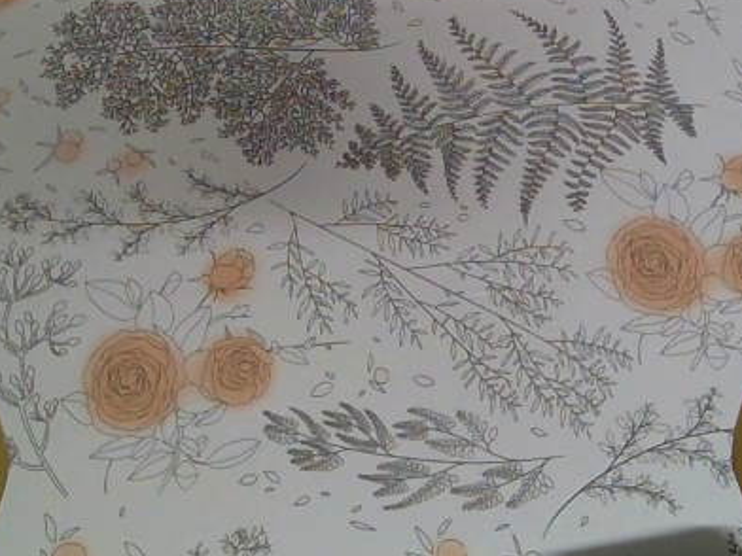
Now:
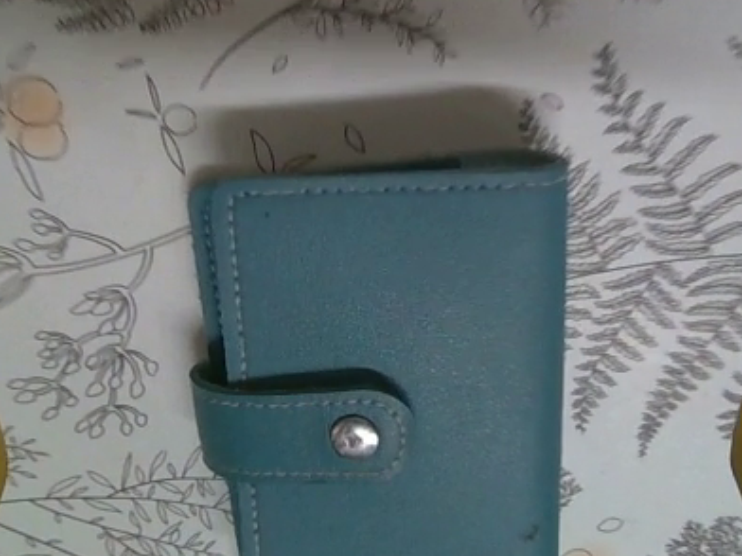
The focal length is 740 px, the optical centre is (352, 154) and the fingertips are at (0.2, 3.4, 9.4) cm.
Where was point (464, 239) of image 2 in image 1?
out of view
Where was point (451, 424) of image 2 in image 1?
out of view
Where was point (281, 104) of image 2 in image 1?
[588, 547]
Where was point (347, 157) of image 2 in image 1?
out of view
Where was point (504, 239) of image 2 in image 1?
out of view
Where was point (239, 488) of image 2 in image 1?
out of view
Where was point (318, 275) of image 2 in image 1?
out of view
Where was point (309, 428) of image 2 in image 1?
out of view
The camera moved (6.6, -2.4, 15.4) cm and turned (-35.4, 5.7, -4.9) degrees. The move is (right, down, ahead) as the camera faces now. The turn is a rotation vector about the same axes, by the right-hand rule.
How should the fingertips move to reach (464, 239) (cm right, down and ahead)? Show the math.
In image 1: out of view, so can't triangulate
Depth ≈ 14.2 cm
Right of the camera = (x - centre x) · depth / focal length = (464 - 352) · 14.2 / 740 = 2.1 cm
Down from the camera = (y - centre y) · depth / focal length = (239 - 154) · 14.2 / 740 = 1.6 cm
From the fingertips = (right, down, depth) - fingertips = (2.1, 1.6, 14.2) - (0.2, 3.4, 9.4) = (1.9, -1.8, 4.8) cm
Between the fingers? no
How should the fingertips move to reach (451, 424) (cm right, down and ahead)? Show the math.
In image 1: out of view, so can't triangulate
Depth ≈ 15.1 cm
Right of the camera = (x - centre x) · depth / focal length = (451 - 352) · 15.1 / 740 = 2.0 cm
Down from the camera = (y - centre y) · depth / focal length = (424 - 154) · 15.1 / 740 = 5.5 cm
From the fingertips = (right, down, depth) - fingertips = (2.0, 5.5, 15.1) - (0.2, 3.4, 9.4) = (1.8, 2.1, 5.7) cm
Between the fingers? no
